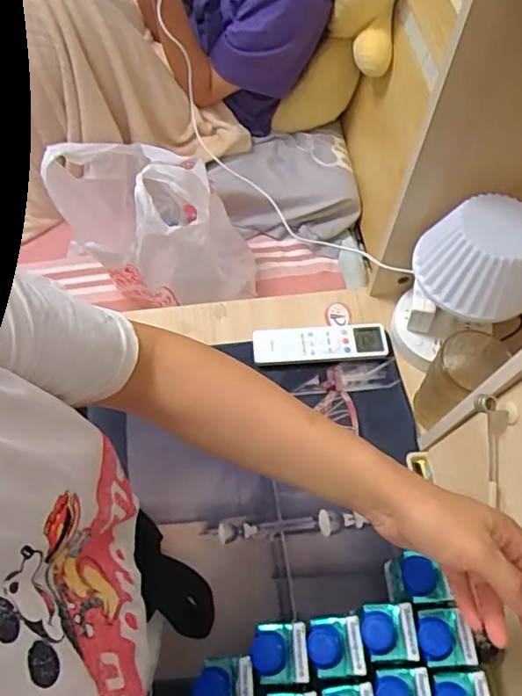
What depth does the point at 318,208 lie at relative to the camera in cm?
114.7

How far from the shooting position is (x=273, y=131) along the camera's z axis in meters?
1.205

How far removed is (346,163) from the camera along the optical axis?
1.189 m

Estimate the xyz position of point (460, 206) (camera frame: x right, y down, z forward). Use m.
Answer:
(0.209, -0.148, 0.580)

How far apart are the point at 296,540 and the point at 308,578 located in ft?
0.136

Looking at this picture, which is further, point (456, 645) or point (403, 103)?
point (403, 103)

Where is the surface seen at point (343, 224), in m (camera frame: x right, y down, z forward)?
(0.175, -0.264, 1.183)

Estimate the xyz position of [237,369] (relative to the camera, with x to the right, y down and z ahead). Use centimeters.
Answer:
(-1.7, 1.6, 40.9)

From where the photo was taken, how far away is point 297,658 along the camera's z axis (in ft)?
1.604

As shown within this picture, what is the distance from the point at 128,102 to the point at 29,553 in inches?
36.69

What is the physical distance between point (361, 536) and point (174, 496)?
8.60 inches

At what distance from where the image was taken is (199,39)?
3.714ft

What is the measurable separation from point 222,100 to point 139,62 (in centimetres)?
19.4

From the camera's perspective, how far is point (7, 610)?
0.860ft

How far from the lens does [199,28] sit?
111.3 centimetres

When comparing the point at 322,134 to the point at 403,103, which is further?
the point at 322,134

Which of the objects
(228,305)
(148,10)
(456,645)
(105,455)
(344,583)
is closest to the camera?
(105,455)

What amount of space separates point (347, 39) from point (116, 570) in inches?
39.16

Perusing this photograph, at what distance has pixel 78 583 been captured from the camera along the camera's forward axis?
0.360 m

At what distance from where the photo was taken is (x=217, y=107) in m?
1.158

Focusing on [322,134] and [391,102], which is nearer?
[391,102]

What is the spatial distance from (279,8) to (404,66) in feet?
0.775

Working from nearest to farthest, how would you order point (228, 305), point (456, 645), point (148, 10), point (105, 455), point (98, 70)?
1. point (105, 455)
2. point (456, 645)
3. point (228, 305)
4. point (98, 70)
5. point (148, 10)
